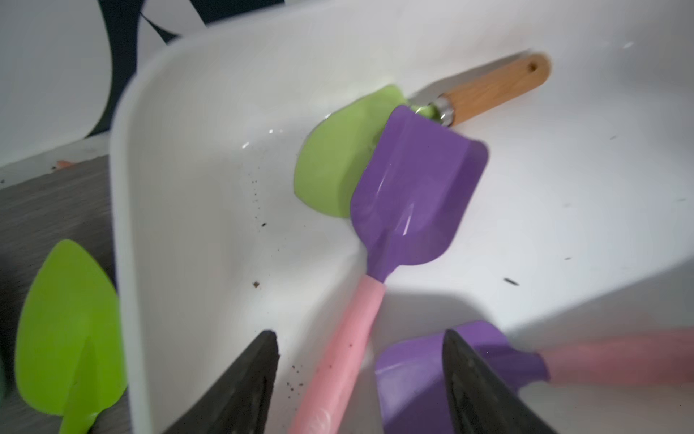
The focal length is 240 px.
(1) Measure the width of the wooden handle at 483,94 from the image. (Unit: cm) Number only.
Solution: 2.1
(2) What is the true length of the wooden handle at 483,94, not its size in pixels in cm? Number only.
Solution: 6.9
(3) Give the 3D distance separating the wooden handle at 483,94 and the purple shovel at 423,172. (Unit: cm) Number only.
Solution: 7.0
